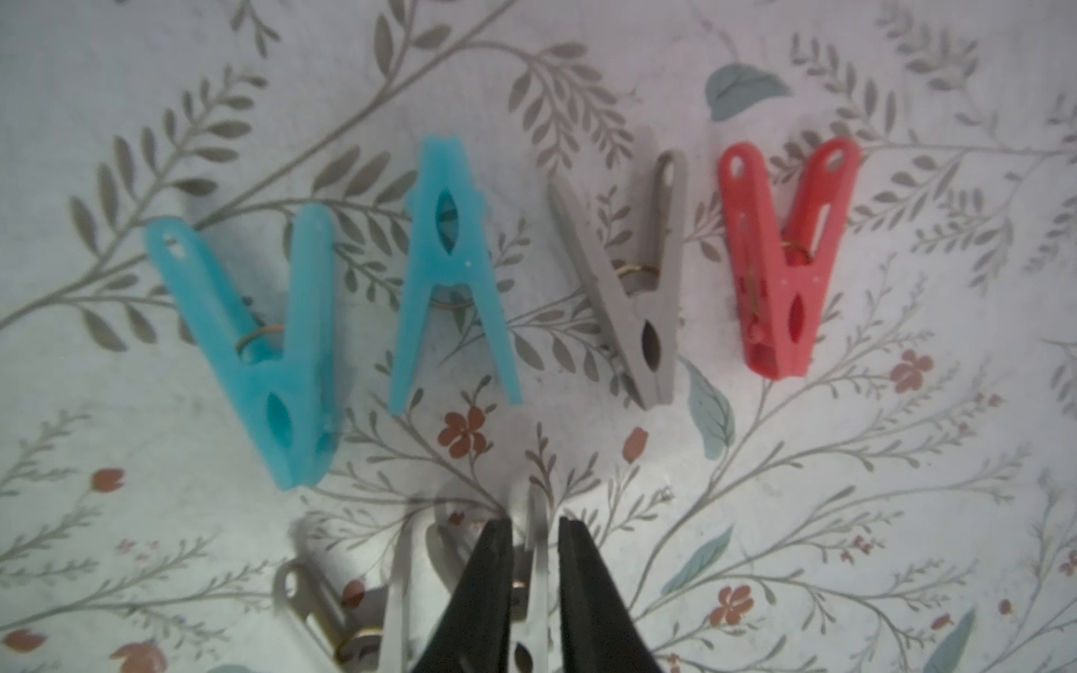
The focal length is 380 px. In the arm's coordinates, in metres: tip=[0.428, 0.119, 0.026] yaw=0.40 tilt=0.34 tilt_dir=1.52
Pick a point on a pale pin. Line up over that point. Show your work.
Pale pin: at (537, 558)
Where the gripper would land: (530, 514)
Gap right in the image: about 0.001 m
Gap up in the image: about -0.009 m
Image right, in the arm's axes = (cos(yaw), sin(yaw)) = (cos(0.40), sin(0.40)) = (0.921, 0.389)
Image up, in the arm's axes = (-sin(yaw), cos(yaw)) = (-0.389, 0.921)
Move = gap right * image right + gap up * image up = 0.001 * (0.921, 0.389) + (-0.009) * (-0.389, 0.921) = (0.004, -0.008) m
New position = tip + move = (0.428, 0.119) + (0.004, -0.008) = (0.432, 0.111) m
Distance to move = sqrt(0.004^2 + (-0.008)^2) = 0.009 m
Lined up already (within 0.02 m)? 0.009 < 0.02, so yes
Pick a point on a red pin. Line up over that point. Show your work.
Red pin: at (786, 261)
Where the gripper would land: (530, 514)
Gap right in the image: about 0.065 m
Gap up in the image: about 0.066 m
Image right, in the arm's axes = (cos(yaw), sin(yaw)) = (cos(0.40), sin(0.40)) = (0.921, 0.389)
Image up, in the arm's axes = (-sin(yaw), cos(yaw)) = (-0.389, 0.921)
Move = gap right * image right + gap up * image up = 0.065 * (0.921, 0.389) + 0.066 * (-0.389, 0.921) = (0.034, 0.086) m
New position = tip + move = (0.428, 0.119) + (0.034, 0.086) = (0.462, 0.205) m
Distance to move = sqrt(0.034^2 + 0.086^2) = 0.092 m
Lined up already (within 0.02 m)? 0.092 >= 0.02, so no
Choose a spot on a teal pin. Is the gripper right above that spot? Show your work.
Teal pin: at (274, 350)
Where the gripper would land: (530, 514)
Gap right in the image: about -0.058 m
Gap up in the image: about 0.047 m
Image right, in the arm's axes = (cos(yaw), sin(yaw)) = (cos(0.40), sin(0.40)) = (0.921, 0.389)
Image up, in the arm's axes = (-sin(yaw), cos(yaw)) = (-0.389, 0.921)
Move = gap right * image right + gap up * image up = -0.058 * (0.921, 0.389) + 0.047 * (-0.389, 0.921) = (-0.072, 0.021) m
New position = tip + move = (0.428, 0.119) + (-0.072, 0.021) = (0.356, 0.140) m
Distance to move = sqrt((-0.072)^2 + 0.021^2) = 0.075 m
Lined up (within 0.02 m)? 0.075 >= 0.02, so no
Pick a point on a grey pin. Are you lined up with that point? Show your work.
Grey pin: at (644, 314)
Where the gripper would land: (530, 514)
Gap right in the image: about 0.024 m
Gap up in the image: about 0.055 m
Image right, in the arm's axes = (cos(yaw), sin(yaw)) = (cos(0.40), sin(0.40)) = (0.921, 0.389)
Image up, in the arm's axes = (-sin(yaw), cos(yaw)) = (-0.389, 0.921)
Move = gap right * image right + gap up * image up = 0.024 * (0.921, 0.389) + 0.055 * (-0.389, 0.921) = (0.001, 0.060) m
New position = tip + move = (0.428, 0.119) + (0.001, 0.060) = (0.429, 0.179) m
Distance to move = sqrt(0.001^2 + 0.060^2) = 0.060 m
Lined up (within 0.02 m)? 0.060 >= 0.02, so no
